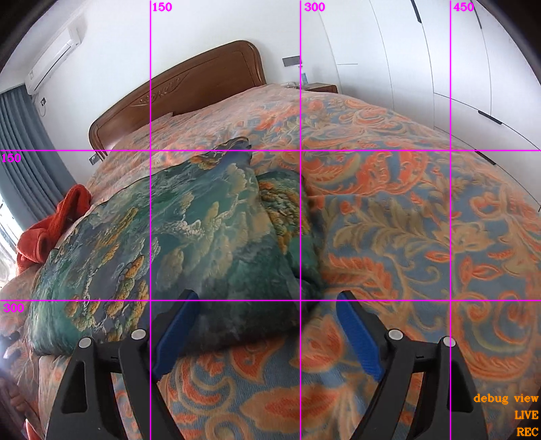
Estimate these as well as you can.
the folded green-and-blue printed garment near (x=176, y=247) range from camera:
14 centimetres
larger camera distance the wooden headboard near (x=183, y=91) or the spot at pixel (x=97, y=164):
The spot at pixel (x=97, y=164)
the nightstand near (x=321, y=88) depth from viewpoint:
142 centimetres
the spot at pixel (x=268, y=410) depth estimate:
8 centimetres
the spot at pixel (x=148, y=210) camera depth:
19 centimetres
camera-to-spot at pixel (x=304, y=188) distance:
21 centimetres
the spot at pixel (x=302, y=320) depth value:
12 centimetres
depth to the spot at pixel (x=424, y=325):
8 centimetres
